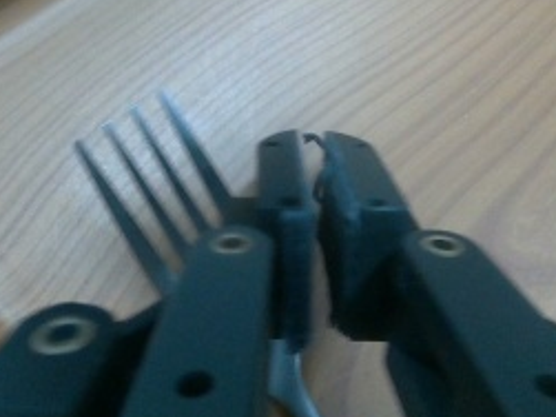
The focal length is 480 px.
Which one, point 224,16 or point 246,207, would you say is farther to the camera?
point 224,16

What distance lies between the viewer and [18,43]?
0.10 metres

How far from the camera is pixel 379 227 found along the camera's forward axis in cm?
8.0

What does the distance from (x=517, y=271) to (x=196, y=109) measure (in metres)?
0.09

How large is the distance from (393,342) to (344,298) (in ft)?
0.04

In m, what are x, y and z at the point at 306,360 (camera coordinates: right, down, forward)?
(0.006, 0.034, 0.106)

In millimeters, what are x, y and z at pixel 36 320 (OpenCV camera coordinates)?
(-33, 15, 64)

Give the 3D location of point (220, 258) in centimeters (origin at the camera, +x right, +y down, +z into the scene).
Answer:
(-0.9, 0.8, 7.3)

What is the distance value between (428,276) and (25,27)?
94 millimetres

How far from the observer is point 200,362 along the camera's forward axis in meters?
0.06

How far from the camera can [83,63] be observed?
10.3cm

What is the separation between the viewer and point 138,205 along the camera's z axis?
0.10 metres

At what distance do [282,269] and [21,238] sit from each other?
0.05 m

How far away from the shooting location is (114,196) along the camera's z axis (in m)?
0.10

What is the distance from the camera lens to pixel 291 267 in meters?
0.08

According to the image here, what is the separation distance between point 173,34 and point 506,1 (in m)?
0.09

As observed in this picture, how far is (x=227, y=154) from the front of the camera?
0.11 meters

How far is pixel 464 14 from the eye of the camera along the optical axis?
12.3cm

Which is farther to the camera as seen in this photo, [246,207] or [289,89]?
[289,89]

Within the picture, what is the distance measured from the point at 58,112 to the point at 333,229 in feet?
0.20
